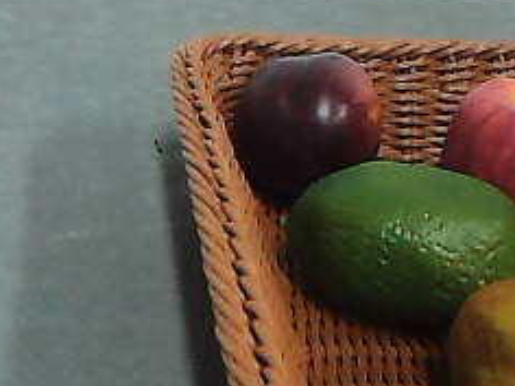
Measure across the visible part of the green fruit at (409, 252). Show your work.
Physical size ≈ 5.6 cm
Endpoints: (400, 326), (421, 166)
Apparent size = √((421 − 400)² + (326 − 166)²) = 161 px
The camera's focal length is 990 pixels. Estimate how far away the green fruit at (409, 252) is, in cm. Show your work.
Distance = focal length × physical size / apparent size = 990 × 5.6 / 161 = 34.4 cm
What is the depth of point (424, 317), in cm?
33.7
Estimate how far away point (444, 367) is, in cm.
31.0
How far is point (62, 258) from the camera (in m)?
0.39
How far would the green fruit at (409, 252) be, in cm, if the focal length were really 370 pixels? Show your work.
Distance = focal length × physical size / apparent size = 370 × 5.6 / 161 = 12.9 cm
